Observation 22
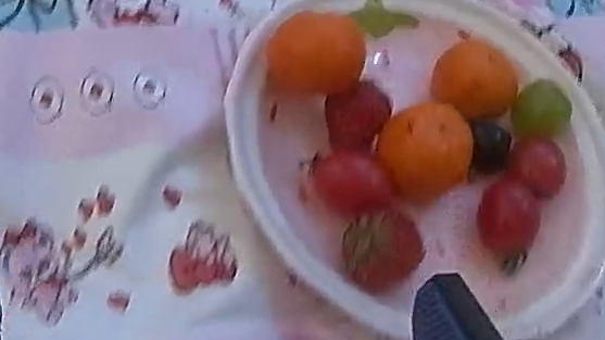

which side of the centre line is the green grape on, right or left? Right.
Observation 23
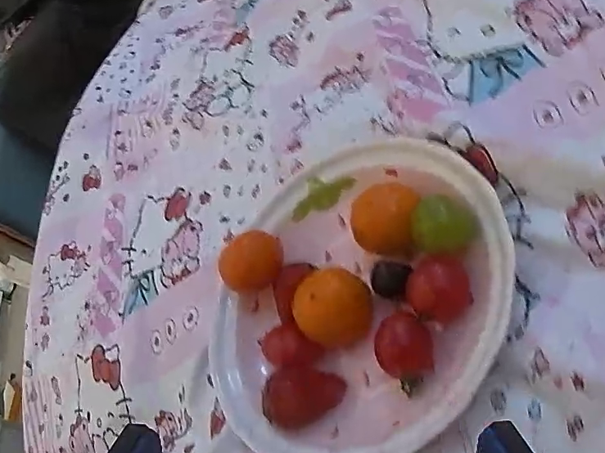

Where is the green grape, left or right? Right.
